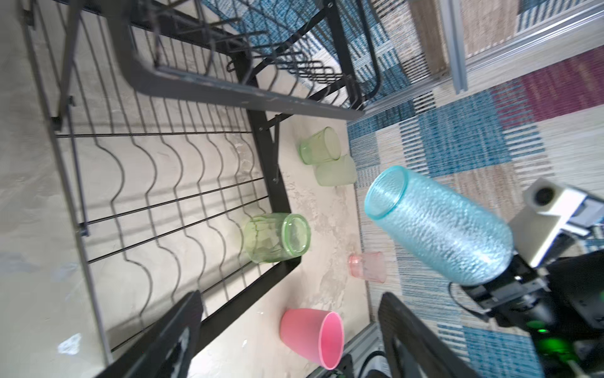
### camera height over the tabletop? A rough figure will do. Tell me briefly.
It's 0.33 meters up.

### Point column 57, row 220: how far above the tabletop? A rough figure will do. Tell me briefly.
It's 0.00 meters up.

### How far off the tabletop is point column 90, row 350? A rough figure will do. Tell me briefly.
Its height is 0.00 meters.

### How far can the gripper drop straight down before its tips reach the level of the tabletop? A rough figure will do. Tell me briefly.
The tips are 0.26 meters up.

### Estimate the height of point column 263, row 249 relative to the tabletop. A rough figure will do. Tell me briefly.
It's 0.06 meters up.

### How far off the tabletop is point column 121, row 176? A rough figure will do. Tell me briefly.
Its height is 0.03 meters.

